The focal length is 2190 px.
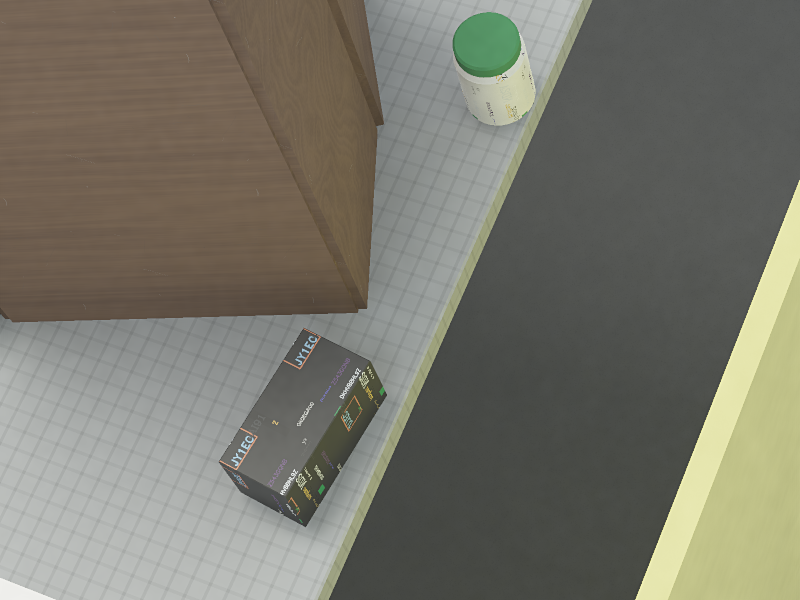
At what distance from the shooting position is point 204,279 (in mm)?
1763

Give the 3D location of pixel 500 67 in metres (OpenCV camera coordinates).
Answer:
(0.081, -0.188, 1.773)

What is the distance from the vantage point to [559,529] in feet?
8.793

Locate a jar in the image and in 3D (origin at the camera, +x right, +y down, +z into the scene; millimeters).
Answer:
(493, 68), at (76, -187, 1772)

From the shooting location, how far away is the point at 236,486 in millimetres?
1748

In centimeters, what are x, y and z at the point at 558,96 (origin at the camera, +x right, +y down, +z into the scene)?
(21.2, -27.2, 292.8)

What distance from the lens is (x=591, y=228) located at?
2840 mm

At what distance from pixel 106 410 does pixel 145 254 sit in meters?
0.161

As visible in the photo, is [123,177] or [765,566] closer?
[123,177]

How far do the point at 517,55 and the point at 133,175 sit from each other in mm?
359

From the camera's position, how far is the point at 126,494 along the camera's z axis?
1.779 metres

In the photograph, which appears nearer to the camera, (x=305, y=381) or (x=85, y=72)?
(x=85, y=72)

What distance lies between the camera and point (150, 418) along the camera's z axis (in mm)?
1803

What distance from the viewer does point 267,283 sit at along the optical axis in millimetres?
1764

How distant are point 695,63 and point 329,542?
1.361m

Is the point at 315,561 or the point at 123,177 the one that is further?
the point at 315,561

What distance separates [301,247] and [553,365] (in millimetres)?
1113

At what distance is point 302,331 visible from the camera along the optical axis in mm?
1729
